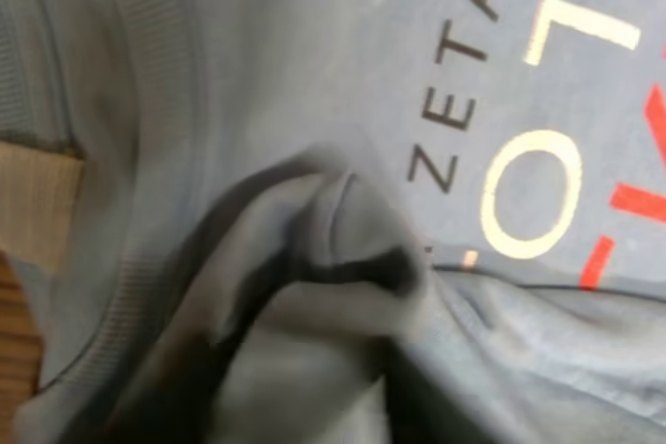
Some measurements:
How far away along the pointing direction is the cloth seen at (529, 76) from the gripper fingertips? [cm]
5.9 cm
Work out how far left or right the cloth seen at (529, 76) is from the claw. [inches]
Right 2.6 in
